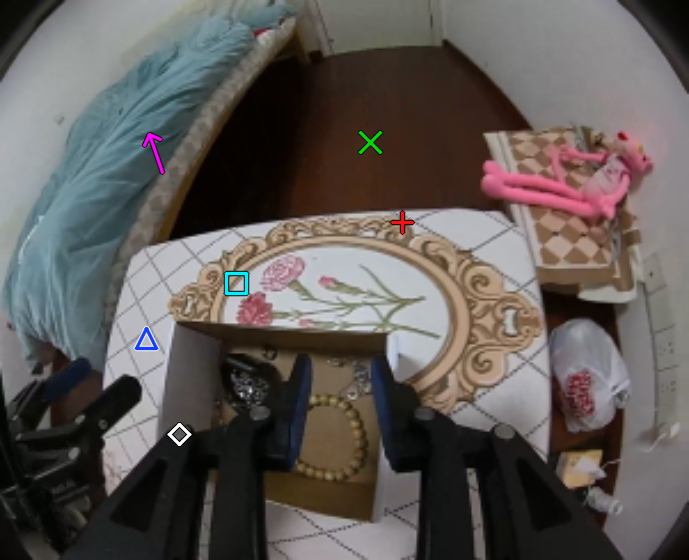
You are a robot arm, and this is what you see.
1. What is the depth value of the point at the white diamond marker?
It's roughly 61 millimetres from the lens.
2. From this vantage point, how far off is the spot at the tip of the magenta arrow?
Estimated at 383 millimetres.
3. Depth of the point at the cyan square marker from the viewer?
Maybe 276 millimetres.
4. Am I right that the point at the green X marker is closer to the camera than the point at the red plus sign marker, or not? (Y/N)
N
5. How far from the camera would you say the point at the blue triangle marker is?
The camera is 276 millimetres from the point at the blue triangle marker.
